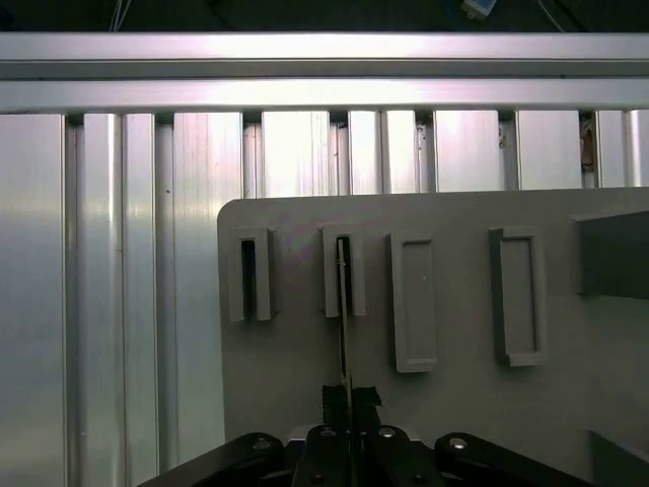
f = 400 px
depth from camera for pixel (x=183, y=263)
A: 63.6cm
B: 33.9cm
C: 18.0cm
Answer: C: 18.0cm
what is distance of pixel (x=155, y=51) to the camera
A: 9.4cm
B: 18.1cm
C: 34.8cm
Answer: B: 18.1cm
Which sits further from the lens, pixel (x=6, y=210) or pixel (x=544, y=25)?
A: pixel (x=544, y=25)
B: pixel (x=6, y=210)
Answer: A: pixel (x=544, y=25)
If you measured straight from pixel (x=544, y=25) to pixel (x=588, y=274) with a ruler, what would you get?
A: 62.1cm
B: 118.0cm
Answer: B: 118.0cm
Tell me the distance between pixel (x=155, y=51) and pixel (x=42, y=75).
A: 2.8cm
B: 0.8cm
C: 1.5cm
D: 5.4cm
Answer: D: 5.4cm
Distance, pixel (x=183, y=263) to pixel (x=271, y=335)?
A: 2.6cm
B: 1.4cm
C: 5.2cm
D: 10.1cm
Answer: C: 5.2cm
